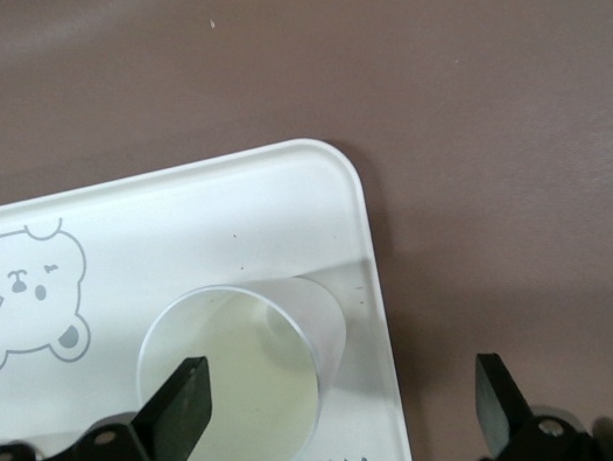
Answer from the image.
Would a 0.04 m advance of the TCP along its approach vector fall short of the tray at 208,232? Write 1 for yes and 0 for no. 1
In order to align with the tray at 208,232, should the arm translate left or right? left
